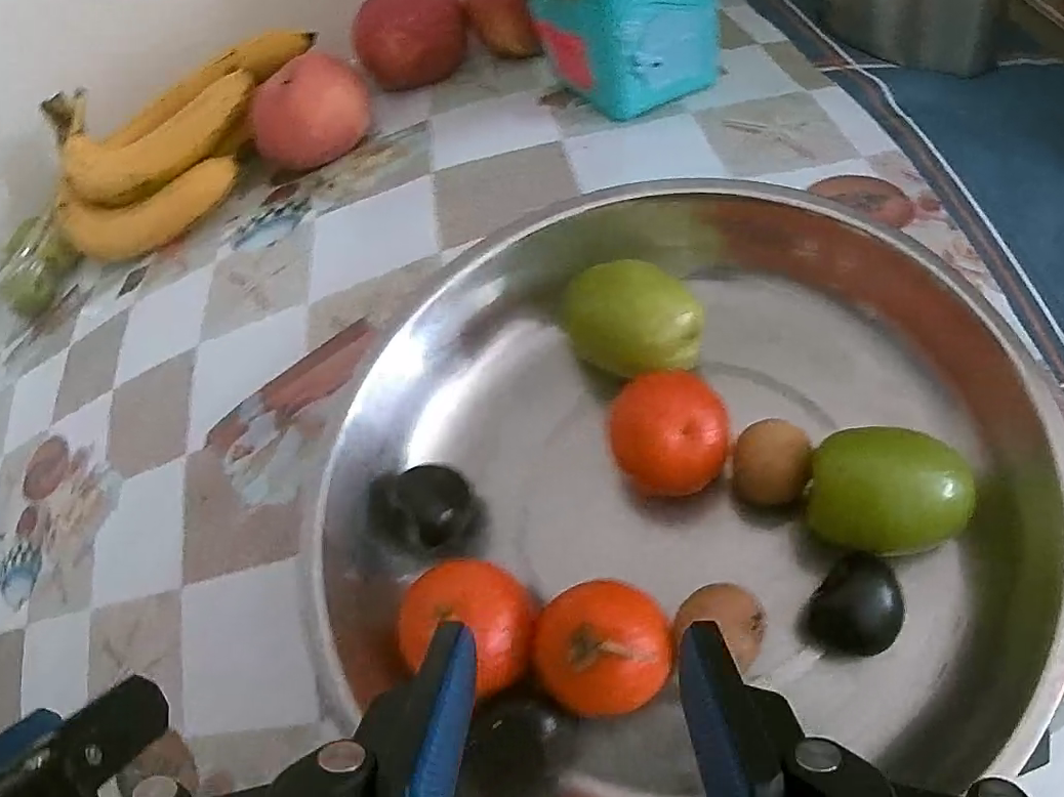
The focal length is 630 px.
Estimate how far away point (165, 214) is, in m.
0.300
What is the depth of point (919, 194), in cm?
22.5
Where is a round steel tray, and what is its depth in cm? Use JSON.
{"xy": [1035, 594], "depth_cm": 13.8}
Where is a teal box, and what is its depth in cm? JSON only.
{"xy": [637, 29], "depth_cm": 22.7}
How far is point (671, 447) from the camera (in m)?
0.172
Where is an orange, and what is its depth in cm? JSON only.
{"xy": [667, 432], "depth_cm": 17.2}
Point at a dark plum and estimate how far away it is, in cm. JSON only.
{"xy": [507, 741], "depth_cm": 15.6}
